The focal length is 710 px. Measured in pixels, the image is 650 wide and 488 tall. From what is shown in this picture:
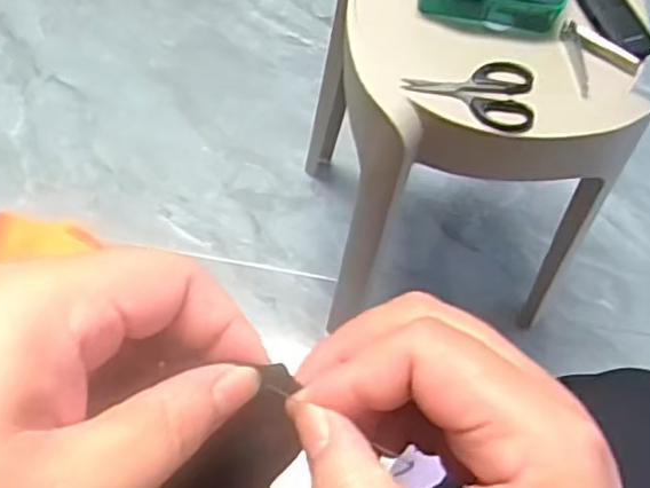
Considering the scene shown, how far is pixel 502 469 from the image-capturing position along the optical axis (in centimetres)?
17.3

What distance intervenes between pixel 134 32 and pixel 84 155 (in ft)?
0.824

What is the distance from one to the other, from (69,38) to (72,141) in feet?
0.688

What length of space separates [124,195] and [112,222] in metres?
0.048

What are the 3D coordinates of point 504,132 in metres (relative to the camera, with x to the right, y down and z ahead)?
(0.151, -0.094, 0.602)

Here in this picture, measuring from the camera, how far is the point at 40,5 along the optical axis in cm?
122.6

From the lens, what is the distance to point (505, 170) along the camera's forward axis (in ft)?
2.100

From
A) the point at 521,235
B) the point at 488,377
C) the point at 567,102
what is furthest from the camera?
the point at 521,235

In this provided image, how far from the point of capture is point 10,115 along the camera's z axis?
43.99 inches

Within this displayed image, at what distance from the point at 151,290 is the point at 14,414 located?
44 millimetres

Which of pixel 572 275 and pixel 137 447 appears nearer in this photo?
pixel 137 447

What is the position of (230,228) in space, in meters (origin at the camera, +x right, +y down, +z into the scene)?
(-0.138, -0.023, 1.048)

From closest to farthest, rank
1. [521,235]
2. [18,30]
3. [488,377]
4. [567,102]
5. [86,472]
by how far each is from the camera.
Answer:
[86,472], [488,377], [567,102], [521,235], [18,30]

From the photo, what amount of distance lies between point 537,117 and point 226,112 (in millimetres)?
638

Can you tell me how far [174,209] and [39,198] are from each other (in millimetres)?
197

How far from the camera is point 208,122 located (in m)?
1.127

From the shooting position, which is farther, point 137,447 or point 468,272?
point 468,272

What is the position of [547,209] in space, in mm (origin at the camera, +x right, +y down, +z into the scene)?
(338, -53, 1081)

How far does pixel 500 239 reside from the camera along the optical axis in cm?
107.4

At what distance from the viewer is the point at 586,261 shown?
1.071 m

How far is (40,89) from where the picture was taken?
114.4cm

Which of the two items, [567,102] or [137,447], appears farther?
[567,102]

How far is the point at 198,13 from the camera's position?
1.231m
